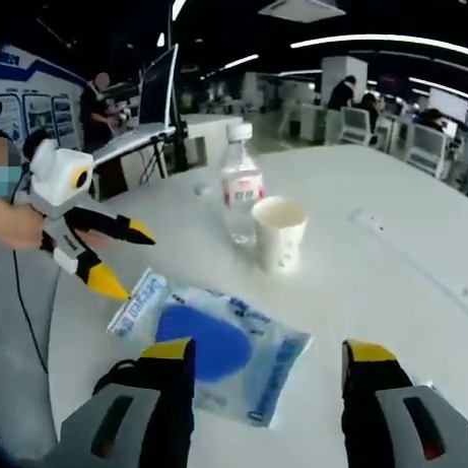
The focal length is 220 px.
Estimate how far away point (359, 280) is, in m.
0.271
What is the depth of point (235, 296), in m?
0.256
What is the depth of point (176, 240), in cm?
34.5
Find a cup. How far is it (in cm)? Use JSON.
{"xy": [279, 217], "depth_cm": 26.5}
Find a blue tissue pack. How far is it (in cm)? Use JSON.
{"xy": [246, 352], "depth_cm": 19.2}
